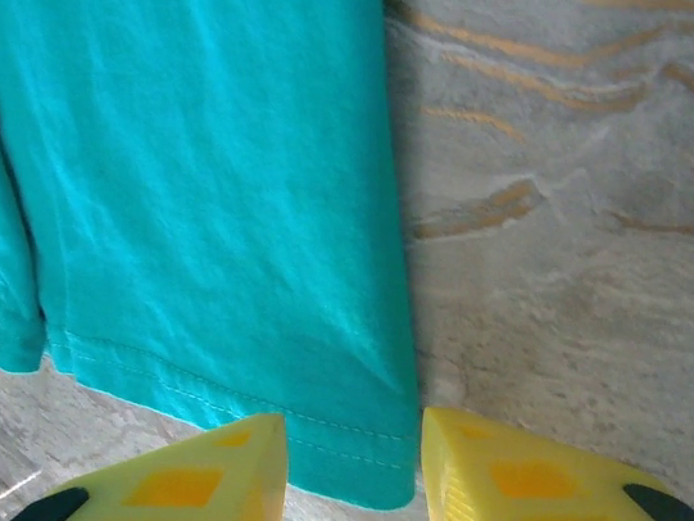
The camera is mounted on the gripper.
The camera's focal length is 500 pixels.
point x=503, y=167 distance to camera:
3.2 inches
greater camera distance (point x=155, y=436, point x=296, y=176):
point x=155, y=436
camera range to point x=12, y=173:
6.1 inches
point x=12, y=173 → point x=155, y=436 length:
3.8 inches
